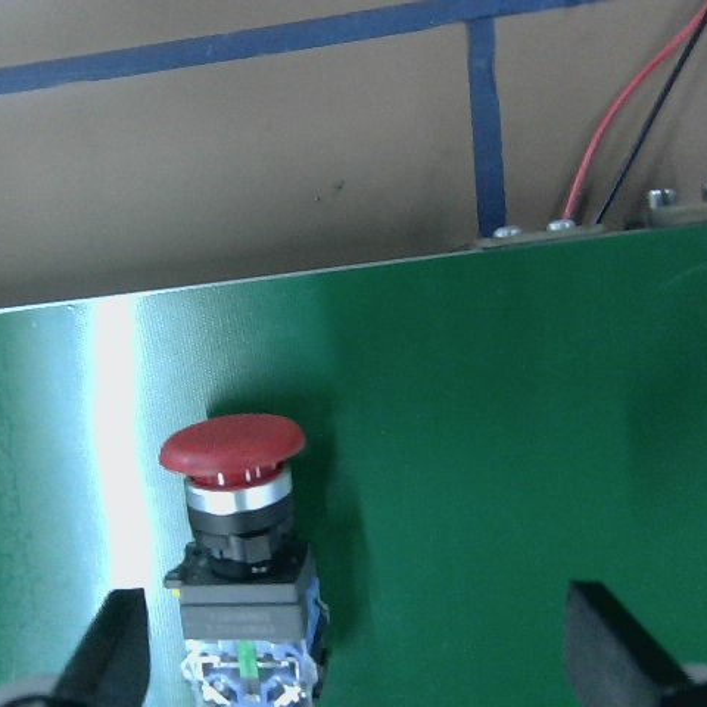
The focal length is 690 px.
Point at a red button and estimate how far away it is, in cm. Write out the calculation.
Location: (229, 452)
Endpoints: (161, 451), (298, 451)
Span in pixels = 298 - 161 = 137 px
Real span: about 3.7 cm
Depth = focal length * real span / span in pixels = 690 * 3.7 / 137 = 18.6 cm
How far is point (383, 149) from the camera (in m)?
0.256
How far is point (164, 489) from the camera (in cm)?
21.2
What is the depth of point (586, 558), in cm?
19.5
